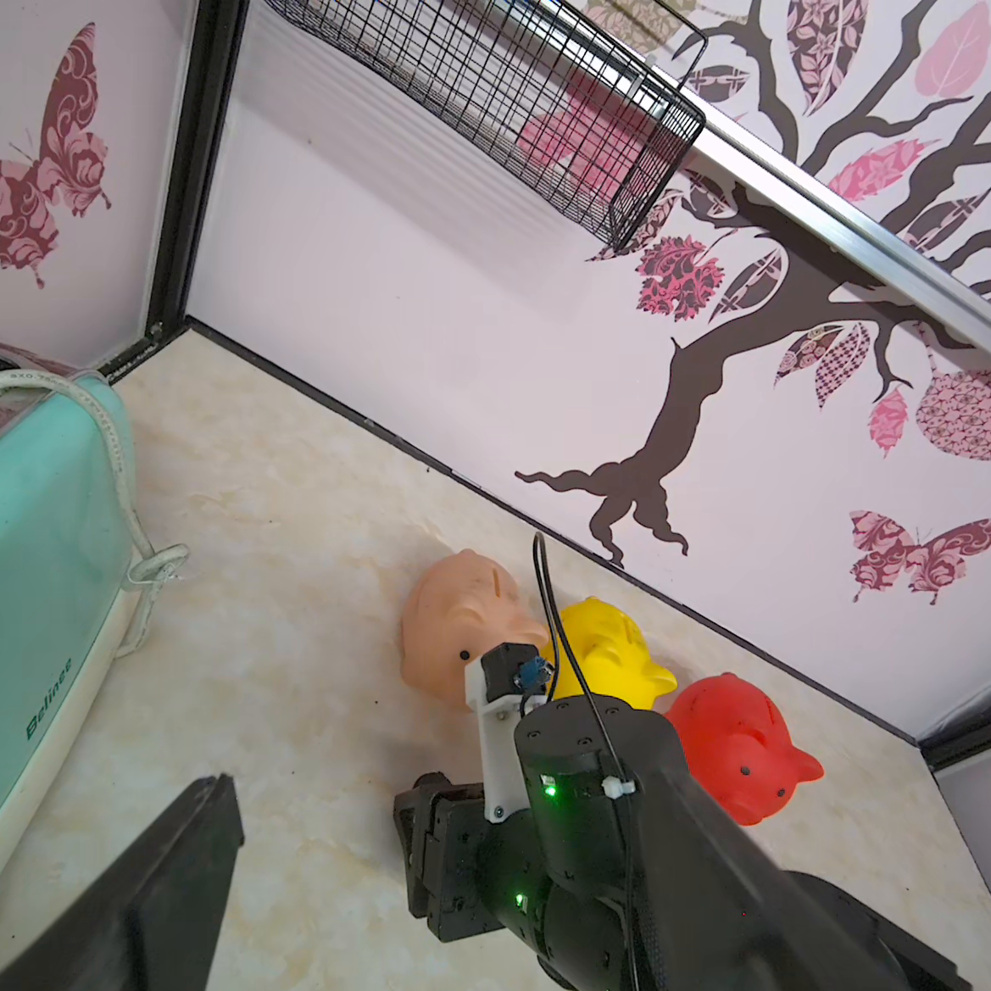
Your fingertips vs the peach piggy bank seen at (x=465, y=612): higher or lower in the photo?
lower
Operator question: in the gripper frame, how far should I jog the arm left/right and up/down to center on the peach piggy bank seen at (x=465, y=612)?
right: 2.4 cm, then down: 17.9 cm
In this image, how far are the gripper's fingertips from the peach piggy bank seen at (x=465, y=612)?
33.0 cm
